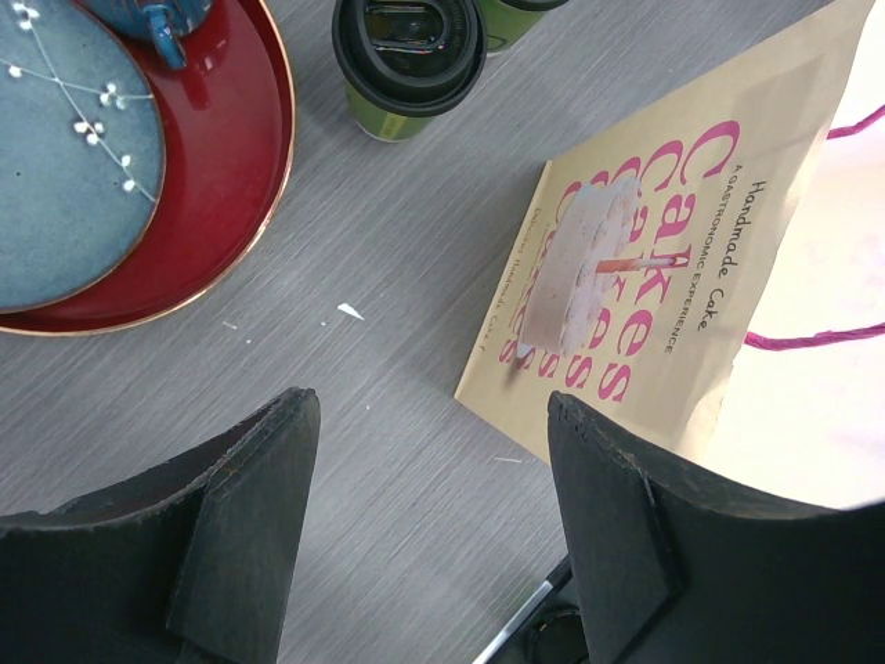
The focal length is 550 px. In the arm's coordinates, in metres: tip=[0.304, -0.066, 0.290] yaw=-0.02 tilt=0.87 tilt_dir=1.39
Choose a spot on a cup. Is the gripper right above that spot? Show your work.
Cup: at (410, 56)
Spot straight below the gripper: (367, 350)
Error right in the image ~ 0.016 m
Error up in the image ~ 0.167 m
Image right, in the arm's axes = (cos(yaw), sin(yaw)) = (cos(-0.02), sin(-0.02)) = (1.000, -0.020)
Image up, in the arm's axes = (-sin(yaw), cos(yaw)) = (0.020, 1.000)
Move = error right * image right + error up * image up = 0.016 * (1.000, -0.020) + 0.167 * (0.020, 1.000) = (0.019, 0.167) m
New position = tip + move = (0.304, -0.066) + (0.019, 0.167) = (0.323, 0.101) m
Length of the move = sqrt(0.019**2 + 0.167**2) = 0.168 m
Lined up (within 0.02 m)? 0.168 >= 0.02, so no
